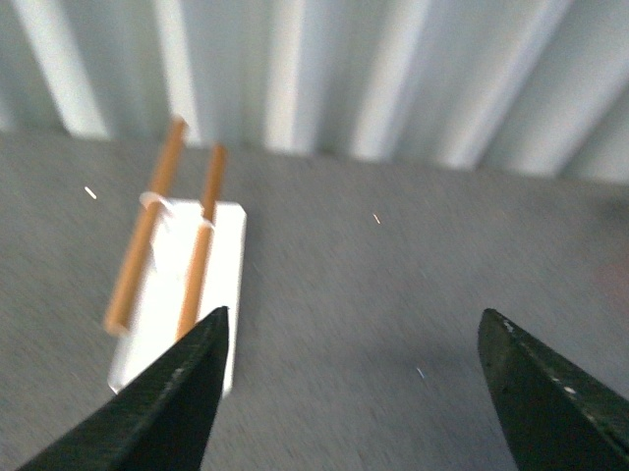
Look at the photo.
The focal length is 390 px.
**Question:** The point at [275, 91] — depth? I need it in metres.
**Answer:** Roughly 0.570 m.

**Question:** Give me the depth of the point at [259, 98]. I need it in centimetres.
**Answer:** Roughly 58.4 cm.

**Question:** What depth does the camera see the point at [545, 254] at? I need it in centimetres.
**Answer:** Roughly 55.5 cm.

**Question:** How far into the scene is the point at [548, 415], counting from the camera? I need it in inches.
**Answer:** Roughly 2.9 in.

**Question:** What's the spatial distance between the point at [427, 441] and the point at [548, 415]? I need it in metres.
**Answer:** Roughly 0.328 m.

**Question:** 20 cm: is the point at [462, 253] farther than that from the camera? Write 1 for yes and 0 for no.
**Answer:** 1

